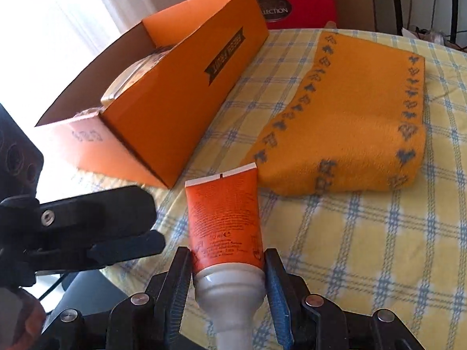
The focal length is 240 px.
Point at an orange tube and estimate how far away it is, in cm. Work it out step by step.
Location: (224, 225)
Endpoints: (188, 221), (259, 216)
Size in the image = sqrt((259 - 188)^2 + (221 - 216)^2) = 71 px
Real size: about 3.9 cm
Distance = focal length * real size / size in the image = 240 * 3.9 / 71 = 13.2 cm
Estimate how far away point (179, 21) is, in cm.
35.5
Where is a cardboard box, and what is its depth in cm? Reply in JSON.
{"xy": [145, 137], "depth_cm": 17.8}
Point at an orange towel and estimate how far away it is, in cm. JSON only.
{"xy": [350, 130], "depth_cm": 13.5}
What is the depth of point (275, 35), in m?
0.316
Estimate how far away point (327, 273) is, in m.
0.133
